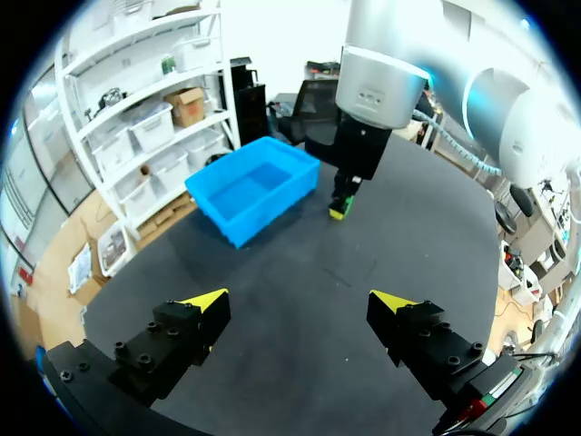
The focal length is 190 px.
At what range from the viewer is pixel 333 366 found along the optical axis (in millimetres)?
203

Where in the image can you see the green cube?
[340, 209]

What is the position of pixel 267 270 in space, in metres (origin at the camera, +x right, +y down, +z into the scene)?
(-0.050, 0.076, 0.295)

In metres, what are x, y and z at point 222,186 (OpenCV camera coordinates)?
(-0.171, -0.081, 0.404)

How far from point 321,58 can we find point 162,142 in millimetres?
2352

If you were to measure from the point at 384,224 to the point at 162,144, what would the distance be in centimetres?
129.6

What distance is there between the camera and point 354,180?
0.261 meters

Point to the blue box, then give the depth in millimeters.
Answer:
[251, 188], 411 millimeters

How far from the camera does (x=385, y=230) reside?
1.153ft

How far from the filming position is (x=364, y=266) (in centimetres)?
30.2

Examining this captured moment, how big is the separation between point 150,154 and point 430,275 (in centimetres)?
144.8

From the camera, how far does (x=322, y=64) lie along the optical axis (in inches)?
72.59

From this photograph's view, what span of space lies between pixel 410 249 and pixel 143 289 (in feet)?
1.676

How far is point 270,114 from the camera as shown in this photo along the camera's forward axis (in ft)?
4.427

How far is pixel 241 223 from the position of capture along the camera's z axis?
0.290 m

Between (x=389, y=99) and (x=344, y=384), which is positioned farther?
(x=344, y=384)

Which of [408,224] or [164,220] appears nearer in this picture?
[408,224]

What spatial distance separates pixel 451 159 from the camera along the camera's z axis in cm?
195.7
